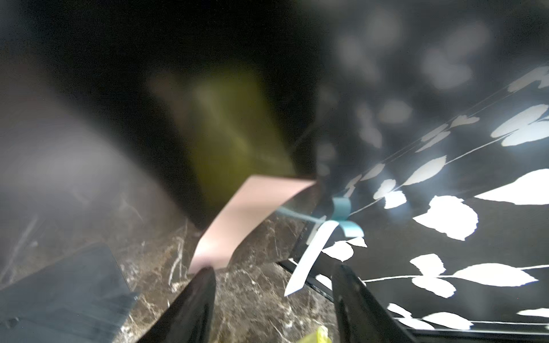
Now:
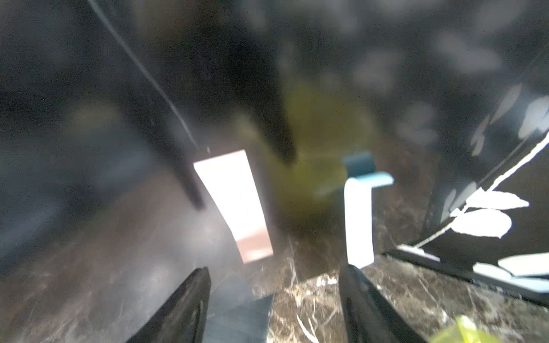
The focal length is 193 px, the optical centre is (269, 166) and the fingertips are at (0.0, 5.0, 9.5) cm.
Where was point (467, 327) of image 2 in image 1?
[323, 337]
